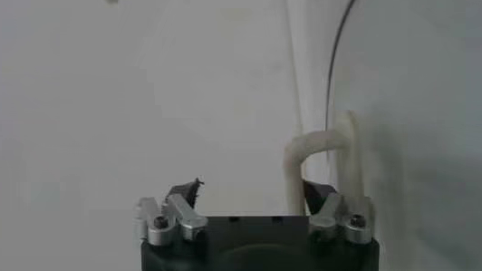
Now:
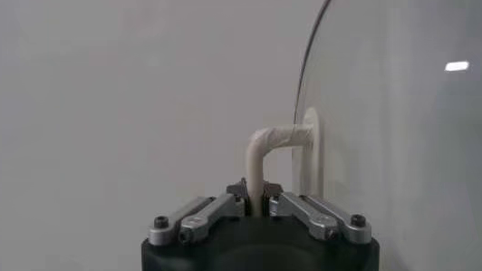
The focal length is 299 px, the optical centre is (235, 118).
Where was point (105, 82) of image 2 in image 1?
[3, 128]
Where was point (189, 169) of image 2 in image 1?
[96, 215]
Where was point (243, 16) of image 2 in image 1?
[146, 59]
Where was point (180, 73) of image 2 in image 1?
[84, 117]
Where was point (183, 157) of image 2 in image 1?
[89, 202]
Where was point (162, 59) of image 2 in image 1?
[65, 103]
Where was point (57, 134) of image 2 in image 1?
out of view
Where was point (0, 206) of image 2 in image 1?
out of view
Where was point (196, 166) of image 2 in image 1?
[103, 211]
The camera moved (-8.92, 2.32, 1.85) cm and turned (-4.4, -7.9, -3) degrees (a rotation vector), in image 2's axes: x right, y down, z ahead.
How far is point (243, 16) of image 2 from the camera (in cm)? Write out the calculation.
Match in image 1: (146, 59)
Lens distortion: small
Without the rotation = (146, 59) rotated by (4.4, 7.9, 3) degrees = (192, 33)
Shift in x = 192 − 243 = -51 px
Pixels from centre = 192 − 235 = -43 px
Depth = (focal length × move right − pixels from centre × move ahead) / shift = (299 × (-8.92) − (-43) × 1.85) / (-51) = (-2667.08 − (-79.55)) / (-51) = -2587.53 / (-51) = 50.7 cm
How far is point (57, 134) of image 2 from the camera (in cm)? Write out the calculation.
Match in image 1: out of view, so can't triangulate
Estimated depth ≈ 54.3 cm
